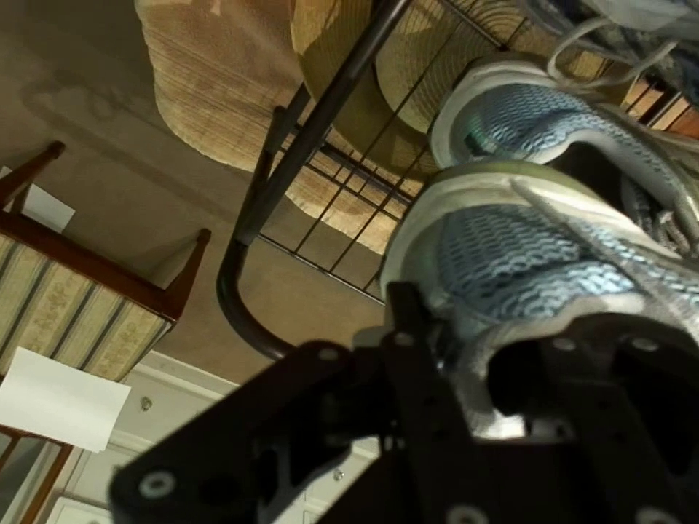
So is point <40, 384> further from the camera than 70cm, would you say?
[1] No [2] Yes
2
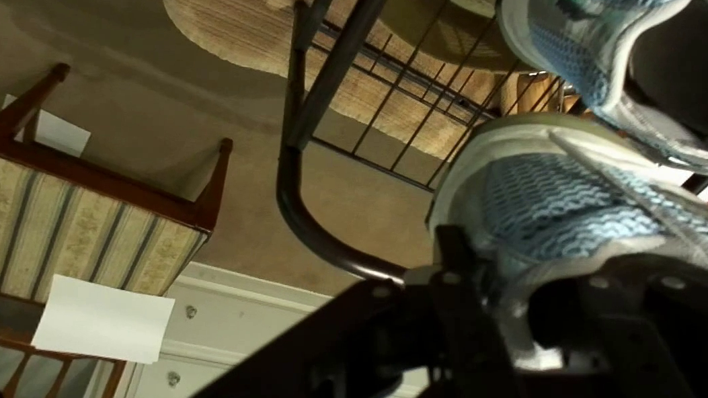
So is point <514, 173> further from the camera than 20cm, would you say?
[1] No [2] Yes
1
